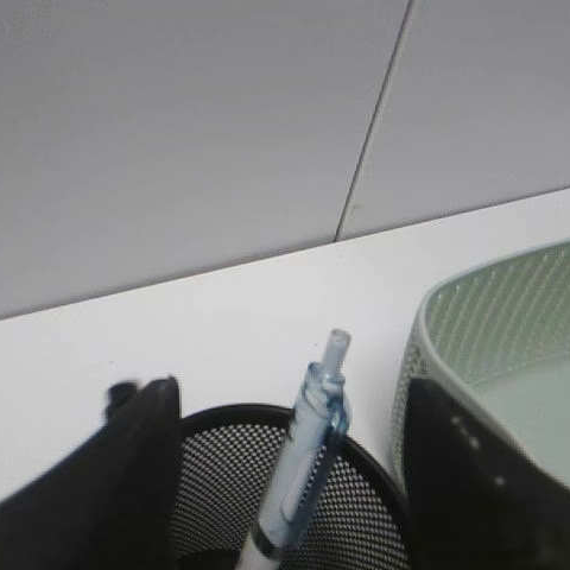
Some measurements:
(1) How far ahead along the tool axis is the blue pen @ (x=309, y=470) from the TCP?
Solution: ~0.028 m
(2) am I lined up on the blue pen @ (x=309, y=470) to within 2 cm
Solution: no
